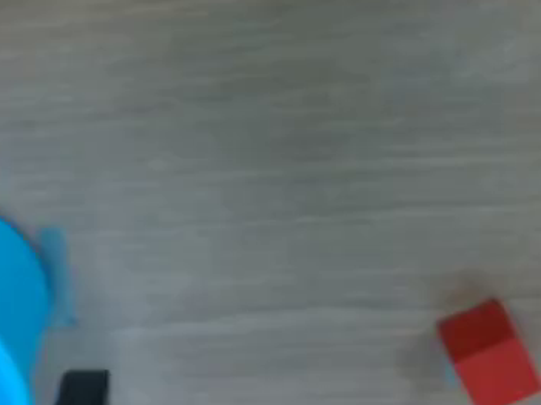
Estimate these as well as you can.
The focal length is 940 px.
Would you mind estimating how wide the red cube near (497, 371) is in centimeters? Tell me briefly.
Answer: Probably around 2.5cm.
